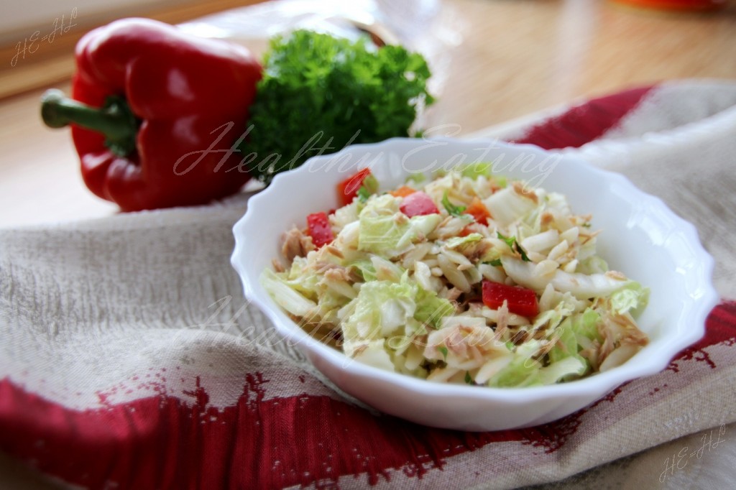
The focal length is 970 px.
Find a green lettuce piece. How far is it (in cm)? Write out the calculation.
Location: (391, 226)
Opposite edges: (359, 228), (438, 223)
Size in pixels = sqrt((438 - 359)^2 + (228 - 223)^2) = 79 px
Actual size: about 2.9 cm
Depth = focal length * actual size / size in pixels = 970 * 2.9 / 79 = 35.6 cm
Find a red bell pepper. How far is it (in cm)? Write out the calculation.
Location: (157, 114)
Opposite edges: (48, 93), (235, 142)
Size in pixels = sqrt((235 - 48)^2 + (142 - 93)^2) = 193 px
Actual size: about 9.4 cm
Depth = focal length * actual size / size in pixels = 970 * 9.4 / 193 = 47.2 cm
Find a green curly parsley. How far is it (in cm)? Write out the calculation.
Location: (330, 99)
Opposite edges: (241, 144), (426, 64)
Size in pixels = sqrt((426 - 241)^2 + (144 - 64)^2) = 202 px
Actual size: about 9.6 cm
Depth = focal length * actual size / size in pixels = 970 * 9.6 / 202 = 46.1 cm
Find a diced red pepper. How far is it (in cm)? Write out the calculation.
Location: (512, 298)
Opposite edges: (483, 289), (539, 307)
Size in pixels = sqrt((539 - 483)^2 + (307 - 289)^2) = 59 px
Actual size: about 2.1 cm
Depth = focal length * actual size / size in pixels = 970 * 2.1 / 59 = 34.5 cm
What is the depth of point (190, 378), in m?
0.330
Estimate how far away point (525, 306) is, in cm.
33.9
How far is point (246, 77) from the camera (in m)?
0.477
